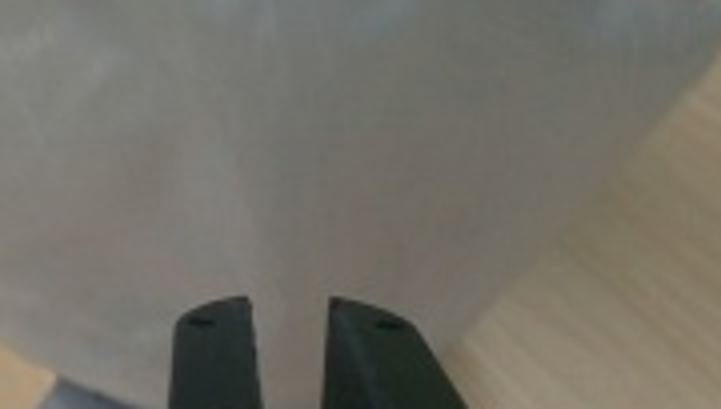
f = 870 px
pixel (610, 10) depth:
17.0 cm.
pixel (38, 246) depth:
17.1 cm.
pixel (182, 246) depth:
17.2 cm.
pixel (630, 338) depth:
38.0 cm.
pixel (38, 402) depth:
32.8 cm.
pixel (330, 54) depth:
14.2 cm.
